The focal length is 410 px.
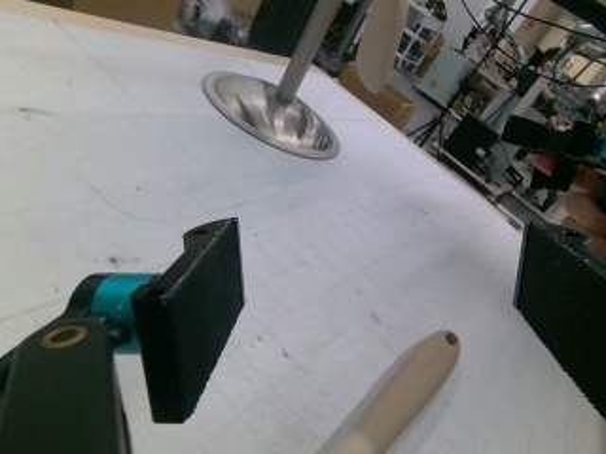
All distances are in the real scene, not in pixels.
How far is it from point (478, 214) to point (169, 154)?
1.268ft

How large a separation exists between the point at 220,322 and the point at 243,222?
0.572ft

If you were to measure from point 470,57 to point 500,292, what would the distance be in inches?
184.59

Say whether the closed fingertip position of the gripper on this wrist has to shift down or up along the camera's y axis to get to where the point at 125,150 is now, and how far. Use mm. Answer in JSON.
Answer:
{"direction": "up", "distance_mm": 54}

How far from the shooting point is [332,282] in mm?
256

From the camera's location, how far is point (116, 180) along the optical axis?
235 millimetres

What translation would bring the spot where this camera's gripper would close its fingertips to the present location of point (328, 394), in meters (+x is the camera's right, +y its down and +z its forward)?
(-0.008, 0.071, 0.079)

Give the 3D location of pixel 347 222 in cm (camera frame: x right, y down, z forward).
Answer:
(3.6, -0.4, 32.5)

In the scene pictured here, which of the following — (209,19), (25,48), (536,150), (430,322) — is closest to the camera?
(430,322)

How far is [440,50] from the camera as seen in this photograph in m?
4.479

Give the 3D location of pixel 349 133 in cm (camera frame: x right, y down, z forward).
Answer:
(5.7, -11.3, 49.2)

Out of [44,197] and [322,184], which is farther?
[322,184]

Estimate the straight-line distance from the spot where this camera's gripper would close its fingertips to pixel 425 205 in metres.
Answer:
0.344

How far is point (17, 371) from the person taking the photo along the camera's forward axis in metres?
0.057

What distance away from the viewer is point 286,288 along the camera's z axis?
233 millimetres

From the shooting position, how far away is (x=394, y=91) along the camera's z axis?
7.527 feet

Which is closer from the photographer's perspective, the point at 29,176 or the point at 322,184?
the point at 29,176

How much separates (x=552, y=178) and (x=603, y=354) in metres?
0.331

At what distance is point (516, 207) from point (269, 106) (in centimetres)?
317.5

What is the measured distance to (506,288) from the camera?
0.377m

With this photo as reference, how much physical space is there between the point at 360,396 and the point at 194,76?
325 mm

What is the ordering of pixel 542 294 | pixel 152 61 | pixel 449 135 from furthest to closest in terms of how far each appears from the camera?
pixel 449 135, pixel 152 61, pixel 542 294

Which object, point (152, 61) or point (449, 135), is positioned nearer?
point (152, 61)

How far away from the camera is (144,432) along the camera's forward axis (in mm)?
139

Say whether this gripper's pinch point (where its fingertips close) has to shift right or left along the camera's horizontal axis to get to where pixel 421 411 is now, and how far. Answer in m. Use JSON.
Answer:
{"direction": "right", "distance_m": 0.037}

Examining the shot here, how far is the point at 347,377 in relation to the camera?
0.204 m

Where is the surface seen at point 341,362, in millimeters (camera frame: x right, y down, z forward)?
(20, 69, 209)
